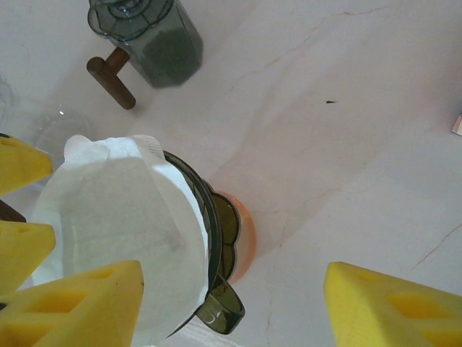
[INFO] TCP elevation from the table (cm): 21
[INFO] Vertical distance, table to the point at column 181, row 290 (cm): 16
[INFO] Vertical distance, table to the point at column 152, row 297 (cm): 16
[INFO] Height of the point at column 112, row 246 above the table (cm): 16
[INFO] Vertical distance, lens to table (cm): 30
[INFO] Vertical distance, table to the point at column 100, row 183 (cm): 17
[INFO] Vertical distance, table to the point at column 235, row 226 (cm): 9
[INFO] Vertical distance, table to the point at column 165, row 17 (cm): 9
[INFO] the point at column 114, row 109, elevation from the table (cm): 0
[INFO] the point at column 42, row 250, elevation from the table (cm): 18
